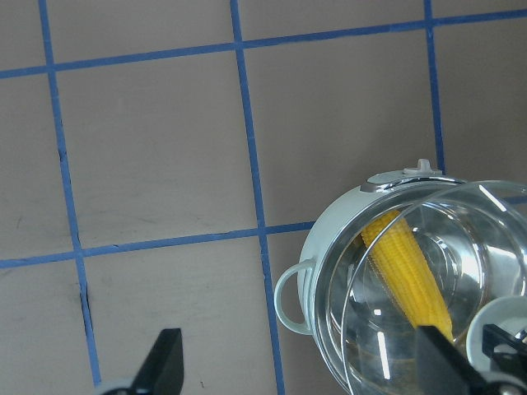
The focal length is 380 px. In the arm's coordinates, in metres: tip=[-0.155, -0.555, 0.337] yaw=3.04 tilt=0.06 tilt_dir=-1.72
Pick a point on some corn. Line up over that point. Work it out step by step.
Corn: at (399, 261)
Spot straight below the gripper: (274, 232)
Error right in the picture ≈ 0.130 m
Error up in the picture ≈ -0.020 m
Picture right, in the arm's axes = (cos(yaw), sin(yaw)) = (cos(3.04), sin(3.04)) = (-0.995, 0.101)
Picture up, in the arm's axes = (-sin(yaw), cos(yaw)) = (-0.101, -0.995)
Move = error right × picture right + error up × picture up = 0.130 × (-0.995, 0.101) + (-0.020) × (-0.101, -0.995) = (-0.127, 0.033) m
Goal = tip + move = (-0.155, -0.555) + (-0.127, 0.033) = (-0.282, -0.522) m
Distance to move = √((-0.127)² + 0.033²) = 0.131 m
Lined up before the move (within 0.02 m)? 0.131 ≥ 0.02, so no
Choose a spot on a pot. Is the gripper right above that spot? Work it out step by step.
Pot: at (469, 238)
Spot straight below the gripper: (274, 232)
Error right in the picture ≈ 0.227 m
Error up in the picture ≈ -0.002 m
Picture right, in the arm's axes = (cos(yaw), sin(yaw)) = (cos(3.04), sin(3.04)) = (-0.995, 0.101)
Picture up, in the arm's axes = (-sin(yaw), cos(yaw)) = (-0.101, -0.995)
Move = error right × picture right + error up × picture up = 0.227 × (-0.995, 0.101) + (-0.002) × (-0.101, -0.995) = (-0.226, 0.025) m
Goal = tip + move = (-0.155, -0.555) + (-0.226, 0.025) = (-0.381, -0.530) m
Distance to move = √((-0.226)² + 0.025²) = 0.227 m
Lined up (within 0.02 m)? 0.227 ≥ 0.02, so no
